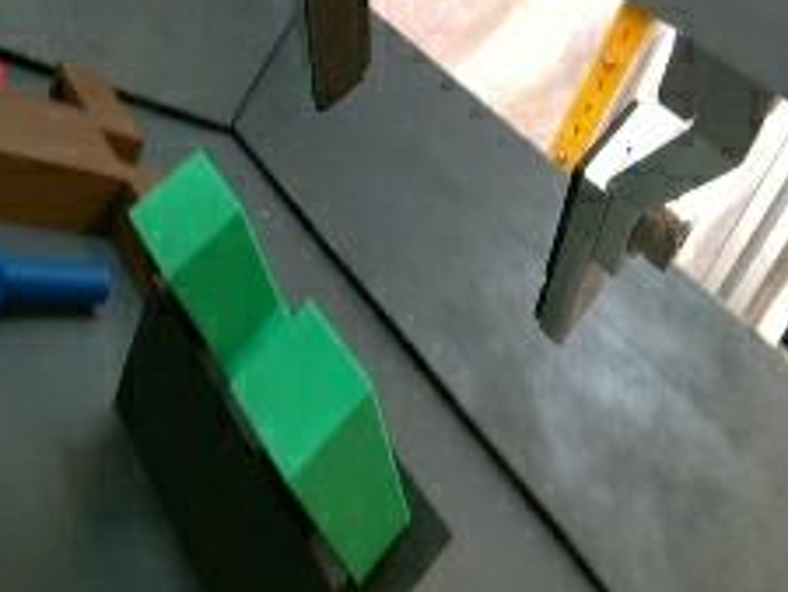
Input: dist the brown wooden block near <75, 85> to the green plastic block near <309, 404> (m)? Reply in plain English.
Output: That's roughly 0.294m.
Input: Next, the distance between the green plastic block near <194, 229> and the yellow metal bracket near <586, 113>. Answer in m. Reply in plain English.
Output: Around 0.452m, point to point.
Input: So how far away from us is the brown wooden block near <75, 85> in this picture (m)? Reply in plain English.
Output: Roughly 0.347m from the viewpoint.
